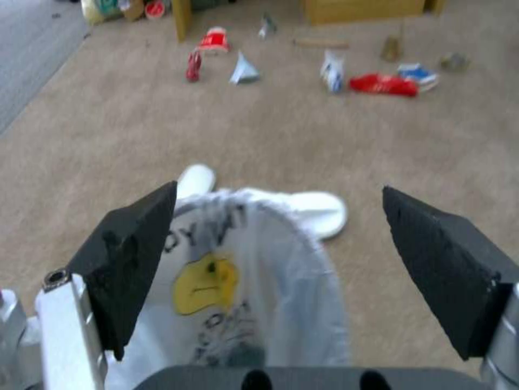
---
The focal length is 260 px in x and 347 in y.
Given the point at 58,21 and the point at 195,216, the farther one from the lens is the point at 58,21.
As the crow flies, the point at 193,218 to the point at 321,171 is 46.1 cm.
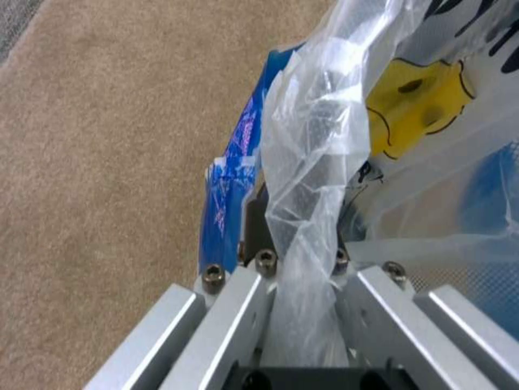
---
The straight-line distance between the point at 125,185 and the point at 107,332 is 14.3 cm.
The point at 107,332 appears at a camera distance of 31.6 cm.
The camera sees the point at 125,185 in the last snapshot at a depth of 36.2 cm.
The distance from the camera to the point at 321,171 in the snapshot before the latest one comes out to 70.9 cm.
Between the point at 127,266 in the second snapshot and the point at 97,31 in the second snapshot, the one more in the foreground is the point at 127,266 in the second snapshot.
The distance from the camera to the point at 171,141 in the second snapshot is 39.1 cm.
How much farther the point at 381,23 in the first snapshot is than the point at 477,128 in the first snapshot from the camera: 50.6 cm.
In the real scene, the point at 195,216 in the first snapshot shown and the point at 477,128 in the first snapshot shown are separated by 88.5 cm, point to point.
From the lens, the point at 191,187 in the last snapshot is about 38.0 cm away.
